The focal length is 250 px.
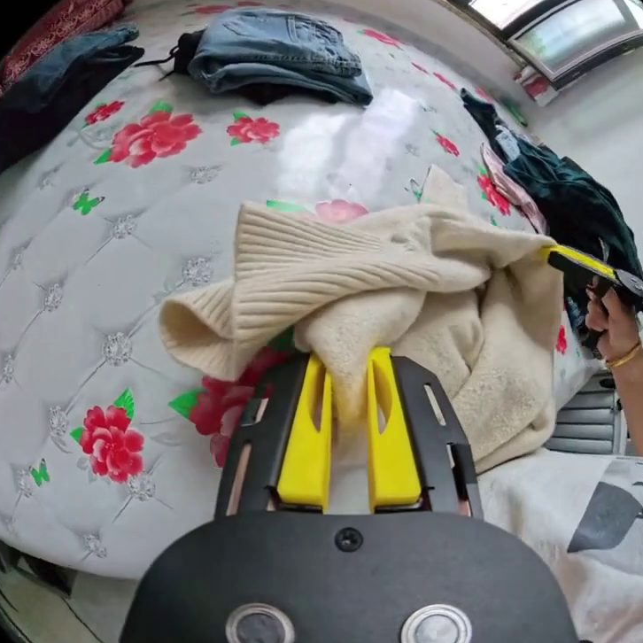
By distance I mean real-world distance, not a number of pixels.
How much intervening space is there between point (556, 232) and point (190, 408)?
1063 millimetres

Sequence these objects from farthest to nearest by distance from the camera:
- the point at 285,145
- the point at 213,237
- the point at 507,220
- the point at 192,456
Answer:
the point at 507,220, the point at 285,145, the point at 213,237, the point at 192,456

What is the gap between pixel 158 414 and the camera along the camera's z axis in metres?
0.216

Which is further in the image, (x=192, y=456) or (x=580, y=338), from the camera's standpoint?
(x=580, y=338)

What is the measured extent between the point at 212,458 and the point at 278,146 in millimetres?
428

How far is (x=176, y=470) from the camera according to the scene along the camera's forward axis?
0.204 metres

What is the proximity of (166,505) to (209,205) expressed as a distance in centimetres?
34.4

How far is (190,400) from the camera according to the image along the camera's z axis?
23.0cm

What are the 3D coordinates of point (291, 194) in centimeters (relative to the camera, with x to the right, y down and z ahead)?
(-4.4, -17.5, 32.3)

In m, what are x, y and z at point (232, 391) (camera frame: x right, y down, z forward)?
(-0.093, 0.070, 0.244)

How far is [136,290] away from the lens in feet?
0.781

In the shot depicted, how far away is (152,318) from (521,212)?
0.933m

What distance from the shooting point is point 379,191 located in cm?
37.6

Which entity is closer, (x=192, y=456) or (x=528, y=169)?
(x=192, y=456)

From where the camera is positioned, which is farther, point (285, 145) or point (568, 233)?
point (568, 233)

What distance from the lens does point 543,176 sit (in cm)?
57.4

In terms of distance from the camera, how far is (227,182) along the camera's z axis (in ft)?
0.983

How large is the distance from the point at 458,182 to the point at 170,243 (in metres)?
0.580

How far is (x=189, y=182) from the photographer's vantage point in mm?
284

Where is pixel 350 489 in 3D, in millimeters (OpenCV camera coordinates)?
(28, 191, 244)

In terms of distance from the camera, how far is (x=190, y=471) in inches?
8.20

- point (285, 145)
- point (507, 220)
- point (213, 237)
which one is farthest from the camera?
point (507, 220)

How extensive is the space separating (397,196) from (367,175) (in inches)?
2.37
